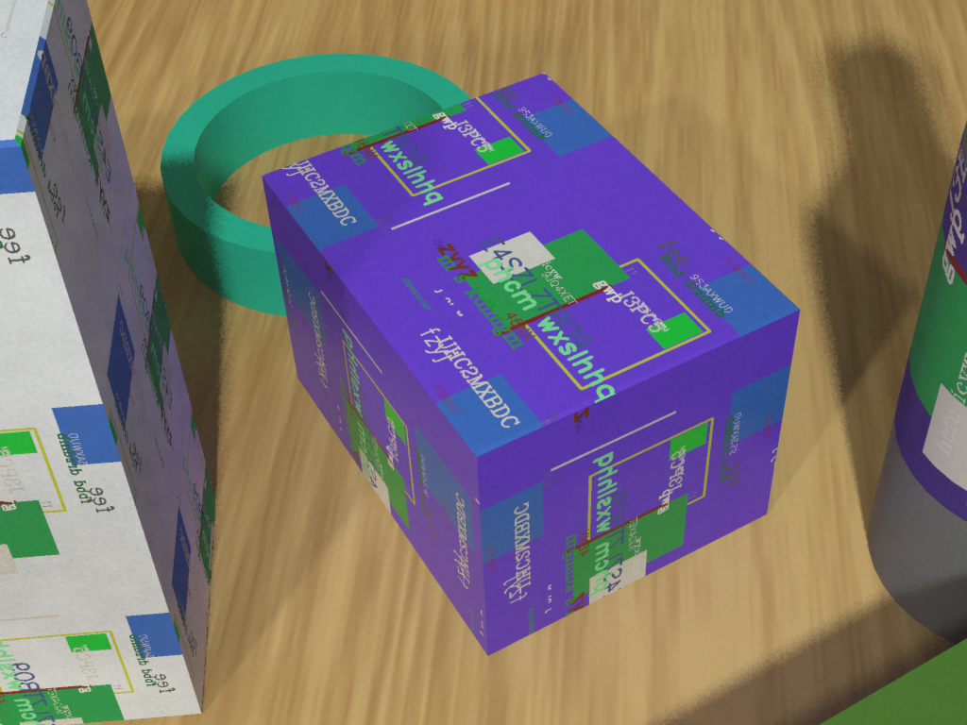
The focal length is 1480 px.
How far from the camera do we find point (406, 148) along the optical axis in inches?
13.88

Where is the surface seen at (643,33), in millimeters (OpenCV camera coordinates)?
(55, -113, 509)

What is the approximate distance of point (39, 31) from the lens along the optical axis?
0.771 ft

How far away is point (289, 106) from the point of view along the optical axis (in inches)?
18.22

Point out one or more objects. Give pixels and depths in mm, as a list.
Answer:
- box [531,351]: 303 mm

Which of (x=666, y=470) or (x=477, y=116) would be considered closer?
(x=666, y=470)

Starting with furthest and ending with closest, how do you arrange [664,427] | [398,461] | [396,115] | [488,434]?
1. [396,115]
2. [398,461]
3. [664,427]
4. [488,434]

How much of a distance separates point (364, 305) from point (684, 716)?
11.3 centimetres

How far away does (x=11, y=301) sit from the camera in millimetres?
236

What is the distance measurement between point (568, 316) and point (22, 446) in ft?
0.37

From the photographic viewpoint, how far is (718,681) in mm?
328

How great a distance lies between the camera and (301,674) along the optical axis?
0.33 m

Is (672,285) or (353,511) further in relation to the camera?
(353,511)

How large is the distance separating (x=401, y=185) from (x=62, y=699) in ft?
0.45

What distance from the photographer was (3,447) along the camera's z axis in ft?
0.85

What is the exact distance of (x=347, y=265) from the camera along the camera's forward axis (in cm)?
32.4

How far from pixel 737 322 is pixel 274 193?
11.2 centimetres

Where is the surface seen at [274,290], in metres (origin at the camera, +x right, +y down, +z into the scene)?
(-0.058, -0.020, 0.409)
